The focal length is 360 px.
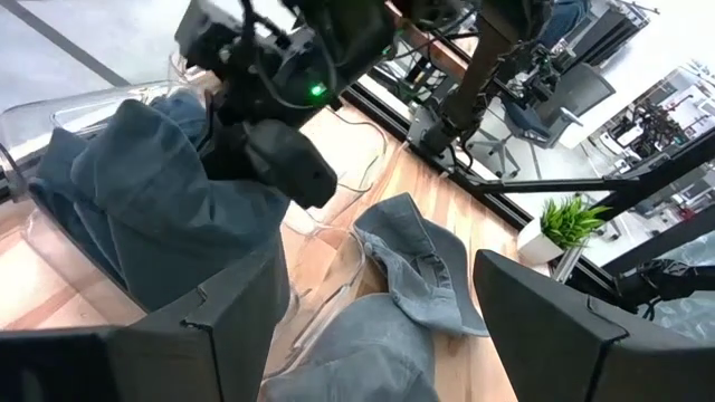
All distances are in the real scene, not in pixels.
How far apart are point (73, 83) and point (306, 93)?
181.5cm

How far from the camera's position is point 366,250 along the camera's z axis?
1.483 ft

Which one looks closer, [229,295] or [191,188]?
[229,295]

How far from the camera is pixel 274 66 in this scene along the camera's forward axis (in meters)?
0.25

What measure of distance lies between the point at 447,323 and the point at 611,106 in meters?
4.79

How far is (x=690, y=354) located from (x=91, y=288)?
1.194ft

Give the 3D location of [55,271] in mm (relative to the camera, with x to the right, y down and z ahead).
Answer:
(-245, 55, 288)

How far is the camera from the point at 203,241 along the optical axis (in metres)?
0.24

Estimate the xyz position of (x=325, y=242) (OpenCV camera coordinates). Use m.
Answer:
(-0.045, 0.051, 0.476)

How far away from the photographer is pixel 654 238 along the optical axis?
8.203 feet

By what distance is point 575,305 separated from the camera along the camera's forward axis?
7.2 centimetres

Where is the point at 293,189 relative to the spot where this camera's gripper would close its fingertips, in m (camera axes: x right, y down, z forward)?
(-0.053, -0.029, 0.126)

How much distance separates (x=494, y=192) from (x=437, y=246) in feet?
1.14

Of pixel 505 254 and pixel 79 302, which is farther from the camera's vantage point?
pixel 505 254

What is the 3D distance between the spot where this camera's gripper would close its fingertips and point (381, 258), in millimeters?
335

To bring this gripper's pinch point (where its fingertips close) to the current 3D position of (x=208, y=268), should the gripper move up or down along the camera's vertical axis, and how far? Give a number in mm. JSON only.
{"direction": "down", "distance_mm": 26}

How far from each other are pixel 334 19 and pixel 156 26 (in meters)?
2.38

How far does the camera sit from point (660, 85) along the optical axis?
3888 mm

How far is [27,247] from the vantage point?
28.8cm

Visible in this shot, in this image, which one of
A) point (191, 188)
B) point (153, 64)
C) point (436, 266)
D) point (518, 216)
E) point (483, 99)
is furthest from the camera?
point (153, 64)

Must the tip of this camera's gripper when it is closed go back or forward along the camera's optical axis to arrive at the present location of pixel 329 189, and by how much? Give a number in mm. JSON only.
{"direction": "forward", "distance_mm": 140}

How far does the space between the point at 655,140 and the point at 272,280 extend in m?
5.23

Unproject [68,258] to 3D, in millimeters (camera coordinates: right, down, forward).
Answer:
(-243, 45, 299)

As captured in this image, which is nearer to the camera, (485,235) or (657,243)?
(485,235)

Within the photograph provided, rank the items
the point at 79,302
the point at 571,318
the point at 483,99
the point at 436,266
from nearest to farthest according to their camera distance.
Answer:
1. the point at 571,318
2. the point at 79,302
3. the point at 436,266
4. the point at 483,99

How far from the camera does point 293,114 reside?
26.6cm

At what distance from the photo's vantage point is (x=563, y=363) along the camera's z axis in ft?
0.23
